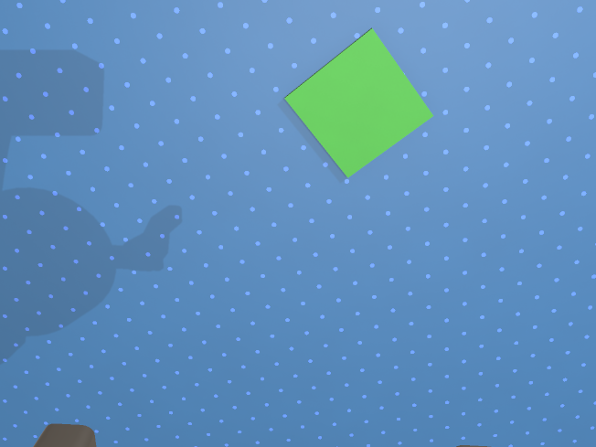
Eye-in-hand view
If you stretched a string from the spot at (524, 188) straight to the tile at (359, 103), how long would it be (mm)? ~107 millimeters
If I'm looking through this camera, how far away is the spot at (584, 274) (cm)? ~33.0 centimeters
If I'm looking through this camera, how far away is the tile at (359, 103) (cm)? ~28.6 centimeters
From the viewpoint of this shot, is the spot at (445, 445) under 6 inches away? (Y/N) N
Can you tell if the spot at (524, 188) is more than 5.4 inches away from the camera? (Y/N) Y
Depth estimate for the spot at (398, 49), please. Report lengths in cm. ~27.7 centimeters
